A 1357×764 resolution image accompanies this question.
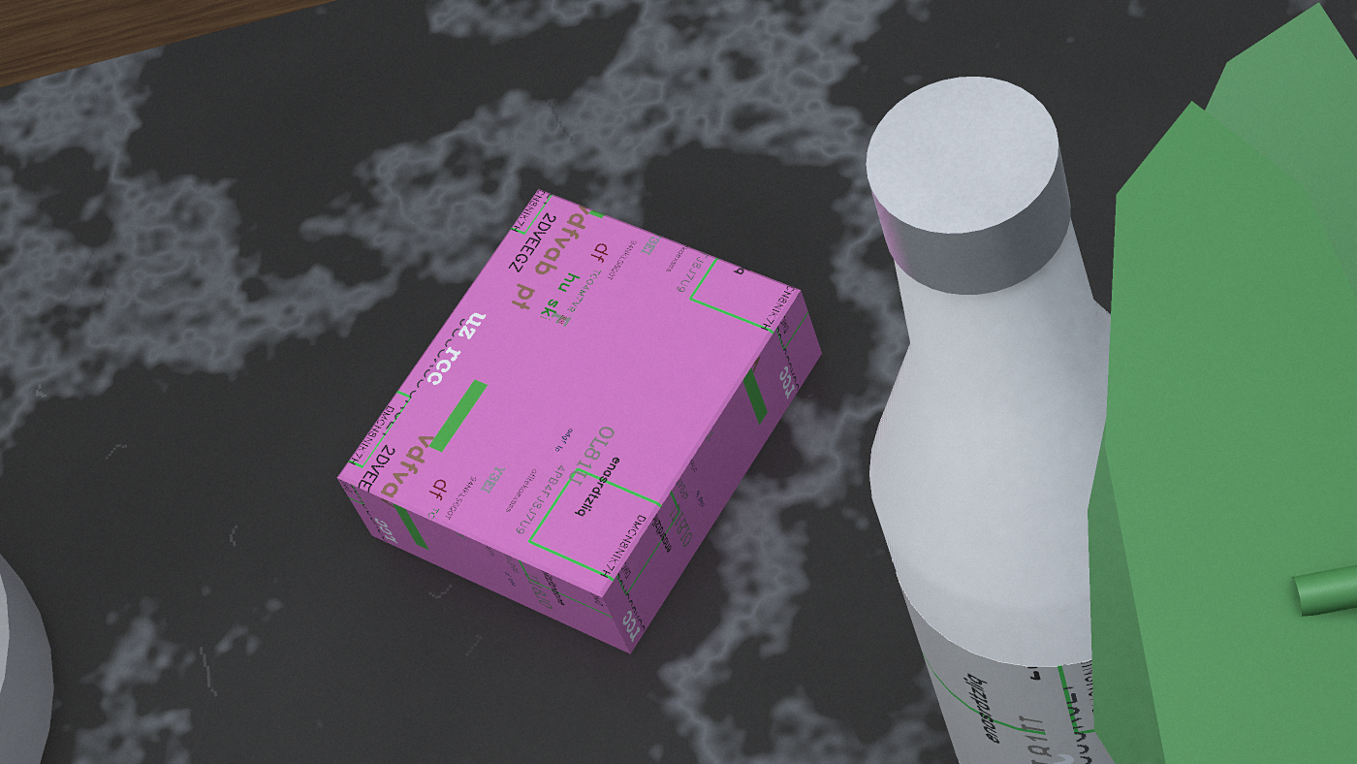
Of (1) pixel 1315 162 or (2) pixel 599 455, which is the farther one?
(2) pixel 599 455

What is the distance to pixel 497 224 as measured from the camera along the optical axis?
31.06 inches

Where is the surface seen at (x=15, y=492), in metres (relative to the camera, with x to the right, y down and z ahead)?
(-0.166, 0.028, 0.777)

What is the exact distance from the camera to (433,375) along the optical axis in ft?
2.40

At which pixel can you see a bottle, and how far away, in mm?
(992, 418), 516 mm

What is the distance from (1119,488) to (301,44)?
567mm

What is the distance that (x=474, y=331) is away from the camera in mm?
736

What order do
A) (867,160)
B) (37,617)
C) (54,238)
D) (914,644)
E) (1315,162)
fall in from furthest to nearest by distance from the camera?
(54,238) > (37,617) > (914,644) > (867,160) > (1315,162)

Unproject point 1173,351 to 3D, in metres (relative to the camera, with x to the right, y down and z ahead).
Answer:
(0.048, -0.003, 0.304)

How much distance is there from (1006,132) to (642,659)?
0.26 m

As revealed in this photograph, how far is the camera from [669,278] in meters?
0.73

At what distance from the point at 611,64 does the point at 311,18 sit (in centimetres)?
8.9

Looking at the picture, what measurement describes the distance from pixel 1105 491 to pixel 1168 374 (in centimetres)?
8.7

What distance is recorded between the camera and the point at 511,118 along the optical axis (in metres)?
0.81

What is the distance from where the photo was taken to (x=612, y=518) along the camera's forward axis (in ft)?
2.30

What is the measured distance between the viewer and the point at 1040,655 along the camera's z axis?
55.7 centimetres

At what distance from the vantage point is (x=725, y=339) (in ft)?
2.36

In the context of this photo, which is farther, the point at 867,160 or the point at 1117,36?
the point at 1117,36
